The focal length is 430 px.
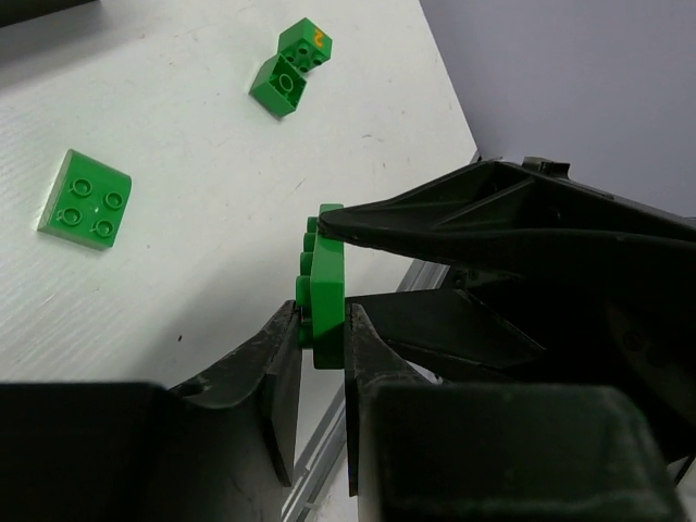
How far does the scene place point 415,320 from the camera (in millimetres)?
166

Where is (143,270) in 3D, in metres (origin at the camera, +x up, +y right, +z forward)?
(-0.003, -0.118, 0.255)

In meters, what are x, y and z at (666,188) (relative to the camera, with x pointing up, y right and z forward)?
(0.110, 0.469, 0.606)

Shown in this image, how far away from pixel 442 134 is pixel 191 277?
0.401 metres

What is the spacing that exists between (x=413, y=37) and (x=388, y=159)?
0.593 feet

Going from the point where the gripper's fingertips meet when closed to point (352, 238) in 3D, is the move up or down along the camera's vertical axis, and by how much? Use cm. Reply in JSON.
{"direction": "up", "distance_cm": 2.6}

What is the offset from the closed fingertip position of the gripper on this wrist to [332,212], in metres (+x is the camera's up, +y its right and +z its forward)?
(0.035, 0.003, 0.002)

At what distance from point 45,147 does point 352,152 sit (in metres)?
0.260

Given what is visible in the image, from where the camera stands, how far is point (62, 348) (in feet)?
0.722

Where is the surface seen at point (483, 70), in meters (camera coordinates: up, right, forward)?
(0.282, 0.207, 0.612)

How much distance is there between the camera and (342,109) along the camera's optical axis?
1.335 feet

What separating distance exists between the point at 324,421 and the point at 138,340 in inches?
6.86

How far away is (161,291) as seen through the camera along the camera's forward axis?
262 mm

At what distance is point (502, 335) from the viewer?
166mm

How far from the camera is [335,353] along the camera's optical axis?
13.1 centimetres

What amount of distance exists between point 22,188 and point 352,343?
20.3 centimetres

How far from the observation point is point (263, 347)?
10.3 cm

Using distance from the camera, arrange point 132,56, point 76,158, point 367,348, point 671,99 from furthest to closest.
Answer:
point 671,99 > point 132,56 > point 76,158 > point 367,348

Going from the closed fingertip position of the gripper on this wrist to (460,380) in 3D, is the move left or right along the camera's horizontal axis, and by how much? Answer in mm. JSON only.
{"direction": "right", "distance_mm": 48}

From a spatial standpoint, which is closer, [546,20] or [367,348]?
[367,348]

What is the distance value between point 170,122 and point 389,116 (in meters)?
0.263

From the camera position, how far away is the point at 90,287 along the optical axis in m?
0.233

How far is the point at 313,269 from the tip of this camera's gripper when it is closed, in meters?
0.027

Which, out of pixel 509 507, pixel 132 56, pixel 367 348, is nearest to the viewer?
pixel 509 507

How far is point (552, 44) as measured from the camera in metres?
0.553

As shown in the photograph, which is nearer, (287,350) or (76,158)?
(287,350)

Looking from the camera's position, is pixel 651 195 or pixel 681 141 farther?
pixel 651 195
